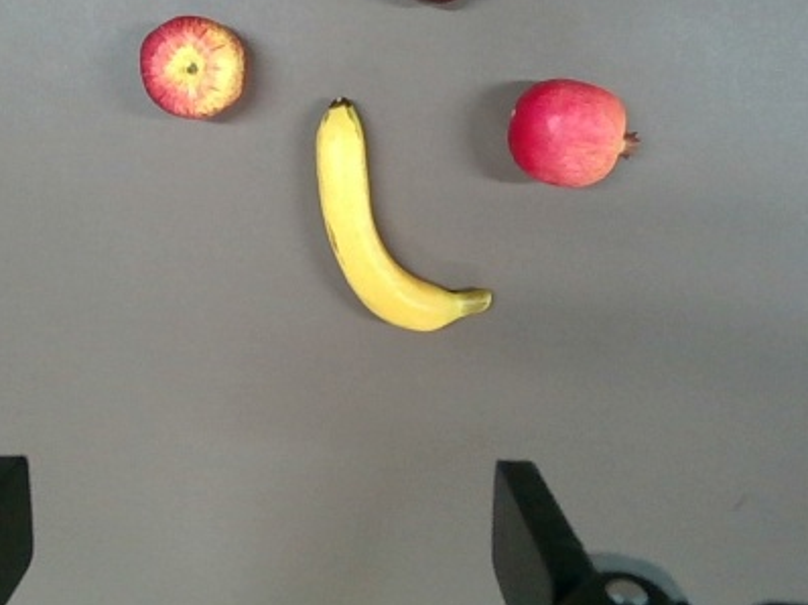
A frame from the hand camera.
Would you say the apple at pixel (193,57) is narrower than 0.2 metres? (yes/no)
Yes

Horizontally in the photo, is the path from the banana to the apple to the right or to the left?
Left

The direction from the banana to the apple in the image: down or up?
Up

